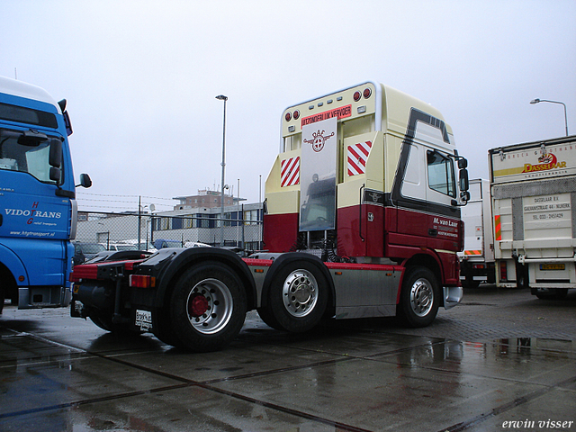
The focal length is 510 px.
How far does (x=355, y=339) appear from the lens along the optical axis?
6.83 m

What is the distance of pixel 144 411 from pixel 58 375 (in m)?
1.46

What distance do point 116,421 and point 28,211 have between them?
4429mm

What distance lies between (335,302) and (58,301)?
3.74m

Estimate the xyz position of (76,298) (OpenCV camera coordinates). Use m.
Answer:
(-2.70, 1.05, 6.51)

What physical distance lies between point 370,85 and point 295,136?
5.65 ft

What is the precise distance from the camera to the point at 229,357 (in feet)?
17.6

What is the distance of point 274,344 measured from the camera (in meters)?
6.42

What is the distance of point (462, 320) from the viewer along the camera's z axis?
8.91m

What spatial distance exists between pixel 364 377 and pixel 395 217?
11.7 ft

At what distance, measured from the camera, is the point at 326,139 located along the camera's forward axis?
26.5 ft

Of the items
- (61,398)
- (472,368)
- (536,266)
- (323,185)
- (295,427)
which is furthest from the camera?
(536,266)

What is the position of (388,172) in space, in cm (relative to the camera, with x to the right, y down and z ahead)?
(150, -65, 763)

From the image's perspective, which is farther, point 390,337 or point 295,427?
point 390,337

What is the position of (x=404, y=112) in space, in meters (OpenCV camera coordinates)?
(1.83, -1.62, 8.02)

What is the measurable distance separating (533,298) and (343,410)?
12259 mm

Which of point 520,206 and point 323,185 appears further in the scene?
point 520,206

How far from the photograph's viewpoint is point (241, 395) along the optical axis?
3.85m

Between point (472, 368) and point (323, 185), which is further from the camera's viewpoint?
point (323, 185)

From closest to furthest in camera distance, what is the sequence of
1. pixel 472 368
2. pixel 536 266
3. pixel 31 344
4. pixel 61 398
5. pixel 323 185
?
pixel 61 398 < pixel 472 368 < pixel 31 344 < pixel 323 185 < pixel 536 266

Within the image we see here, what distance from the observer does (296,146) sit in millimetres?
8891

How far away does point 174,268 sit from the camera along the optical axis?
523 cm

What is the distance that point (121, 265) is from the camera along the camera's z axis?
5.62m
